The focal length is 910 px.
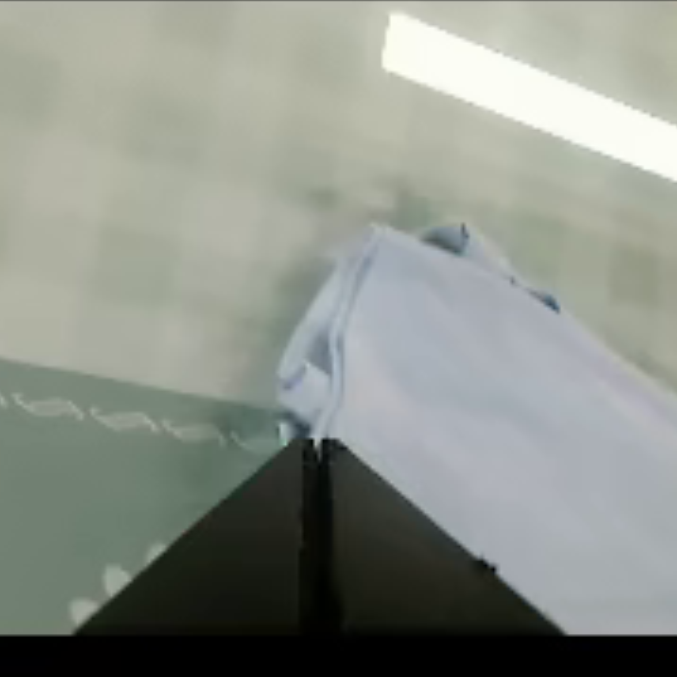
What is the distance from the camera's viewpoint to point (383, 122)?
20.51 inches

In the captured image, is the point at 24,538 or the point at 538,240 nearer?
the point at 24,538

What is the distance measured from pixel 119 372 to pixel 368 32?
0.251m

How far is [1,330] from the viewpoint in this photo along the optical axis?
40.8 cm

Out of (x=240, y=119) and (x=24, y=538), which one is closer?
(x=24, y=538)

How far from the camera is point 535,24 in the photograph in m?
0.584

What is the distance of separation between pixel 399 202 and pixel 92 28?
186 millimetres

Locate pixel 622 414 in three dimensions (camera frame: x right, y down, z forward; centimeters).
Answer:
(16.2, 4.3, 51.9)

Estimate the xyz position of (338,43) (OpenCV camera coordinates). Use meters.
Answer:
(0.000, -0.169, 0.518)

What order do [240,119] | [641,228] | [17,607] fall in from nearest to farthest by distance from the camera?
[17,607], [240,119], [641,228]

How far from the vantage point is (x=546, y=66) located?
0.582 metres

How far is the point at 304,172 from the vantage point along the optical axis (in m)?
0.493

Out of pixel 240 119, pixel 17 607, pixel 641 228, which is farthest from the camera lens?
pixel 641 228

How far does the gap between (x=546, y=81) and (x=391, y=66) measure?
113 mm

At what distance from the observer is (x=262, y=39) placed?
0.498 m

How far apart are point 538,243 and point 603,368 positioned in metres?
0.087

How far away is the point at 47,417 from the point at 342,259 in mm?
175

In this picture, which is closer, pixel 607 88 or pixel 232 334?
pixel 232 334

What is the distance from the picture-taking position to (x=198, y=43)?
481 mm

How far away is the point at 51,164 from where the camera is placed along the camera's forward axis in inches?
17.09

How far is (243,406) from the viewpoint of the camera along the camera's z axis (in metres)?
0.450

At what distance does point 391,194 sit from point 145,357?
0.562 ft

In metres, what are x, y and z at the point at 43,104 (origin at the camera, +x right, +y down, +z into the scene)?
(-0.143, -0.114, 0.439)
